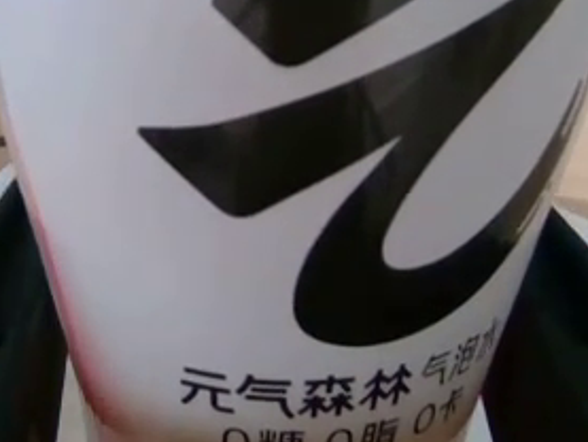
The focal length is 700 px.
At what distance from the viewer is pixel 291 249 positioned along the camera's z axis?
0.208 feet

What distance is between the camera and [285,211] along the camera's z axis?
61 mm

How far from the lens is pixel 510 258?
0.076 meters

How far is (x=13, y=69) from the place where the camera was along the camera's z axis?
0.059 m

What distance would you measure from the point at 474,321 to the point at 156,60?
4.5 centimetres

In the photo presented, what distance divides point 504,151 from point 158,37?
0.033 m

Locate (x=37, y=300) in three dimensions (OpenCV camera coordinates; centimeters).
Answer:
(-3.3, 1.0, 8.7)

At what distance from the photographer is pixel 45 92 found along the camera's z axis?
5.8cm

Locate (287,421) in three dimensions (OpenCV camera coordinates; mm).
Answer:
(-1, 21, 75)

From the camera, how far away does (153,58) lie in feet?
0.176

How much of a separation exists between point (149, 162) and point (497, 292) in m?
0.041

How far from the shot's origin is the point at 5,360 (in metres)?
0.077

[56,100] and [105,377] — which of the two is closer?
[56,100]

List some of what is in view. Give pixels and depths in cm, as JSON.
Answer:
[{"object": "bottle", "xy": [310, 105], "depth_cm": 5.6}]

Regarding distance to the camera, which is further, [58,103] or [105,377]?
[105,377]

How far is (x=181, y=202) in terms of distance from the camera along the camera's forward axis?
2.39 inches
